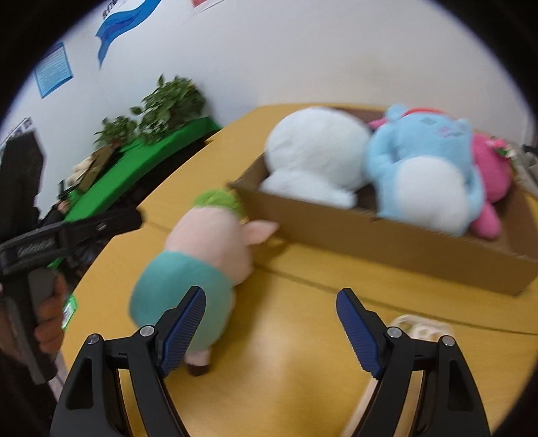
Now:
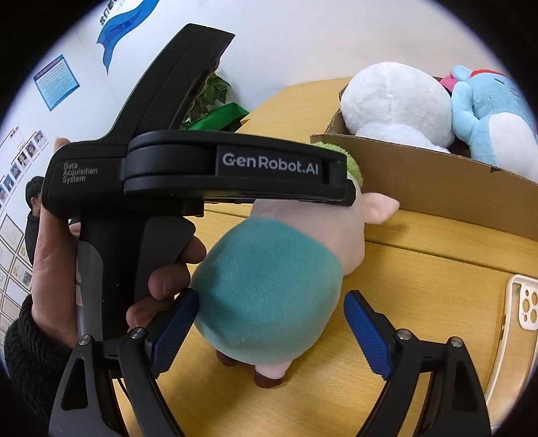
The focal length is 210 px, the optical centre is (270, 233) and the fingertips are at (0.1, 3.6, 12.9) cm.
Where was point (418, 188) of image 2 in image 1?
[304, 230]
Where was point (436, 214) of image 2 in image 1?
[329, 248]
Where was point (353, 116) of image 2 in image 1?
[269, 160]
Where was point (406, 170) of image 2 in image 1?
[291, 216]
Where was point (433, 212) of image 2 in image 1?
[325, 247]
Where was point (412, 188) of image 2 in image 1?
[299, 229]
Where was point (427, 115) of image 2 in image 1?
[330, 162]
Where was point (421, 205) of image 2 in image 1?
[310, 240]
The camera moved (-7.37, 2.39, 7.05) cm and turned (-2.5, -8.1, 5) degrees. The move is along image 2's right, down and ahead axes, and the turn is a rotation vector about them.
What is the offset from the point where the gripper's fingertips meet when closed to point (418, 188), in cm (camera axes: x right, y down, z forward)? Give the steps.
In image 1: (304, 230)
Lens distortion: too large to triangulate
Depth ~ 16.9 cm
Right of the camera ~ 14.9 cm
Down from the camera ~ -4.5 cm
Offset = (right, down, depth) - fingertips = (14.9, -4.5, 16.9) - (0.1, 3.6, 12.9) = (14.8, -8.1, 4.0) cm
Between the fingers? no
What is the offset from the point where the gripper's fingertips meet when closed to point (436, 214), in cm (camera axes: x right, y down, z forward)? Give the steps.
In image 1: (329, 248)
Lens distortion: too large to triangulate
Depth ~ 18.1 cm
Right of the camera ~ 18.8 cm
Down from the camera ~ -2.1 cm
Offset = (right, down, depth) - fingertips = (18.8, -2.1, 18.1) - (0.1, 3.6, 12.9) = (18.7, -5.7, 5.2) cm
Between the fingers? no
